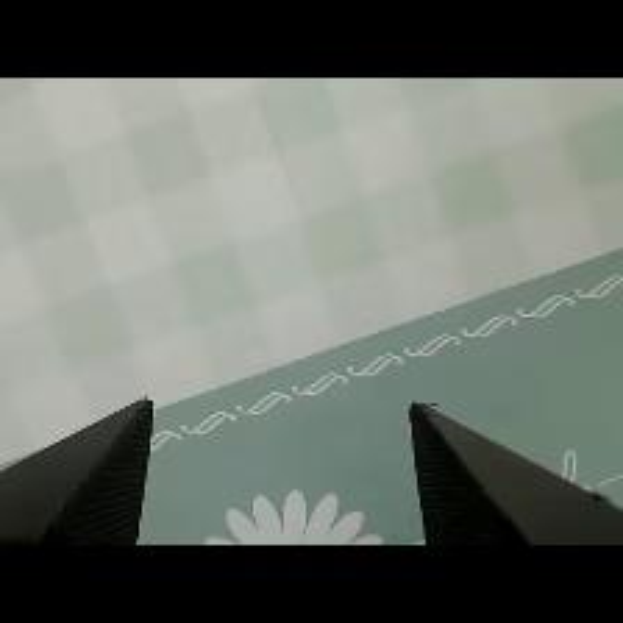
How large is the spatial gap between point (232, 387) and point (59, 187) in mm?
149

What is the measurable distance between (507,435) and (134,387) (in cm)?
22.3

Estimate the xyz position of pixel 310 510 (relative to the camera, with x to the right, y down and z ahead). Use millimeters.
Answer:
(12, 114, 403)

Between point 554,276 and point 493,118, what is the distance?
97 mm

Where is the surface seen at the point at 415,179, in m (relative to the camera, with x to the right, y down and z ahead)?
(0.071, -0.081, 0.376)

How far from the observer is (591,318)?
1.280 feet

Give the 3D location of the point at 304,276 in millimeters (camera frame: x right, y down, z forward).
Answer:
(8, -26, 383)

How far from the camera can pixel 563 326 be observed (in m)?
0.39

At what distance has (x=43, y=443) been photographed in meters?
0.40

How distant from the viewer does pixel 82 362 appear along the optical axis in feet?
1.27

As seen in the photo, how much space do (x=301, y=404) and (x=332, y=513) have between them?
0.07 metres

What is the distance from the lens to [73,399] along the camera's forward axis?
0.39 meters

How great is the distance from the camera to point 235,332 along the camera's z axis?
38.8cm

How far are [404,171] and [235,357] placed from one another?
0.14m

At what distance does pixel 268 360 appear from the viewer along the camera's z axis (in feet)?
1.28

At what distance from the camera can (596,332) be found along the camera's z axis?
1.284 ft

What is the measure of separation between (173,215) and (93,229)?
1.82 inches

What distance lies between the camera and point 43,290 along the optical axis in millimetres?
382
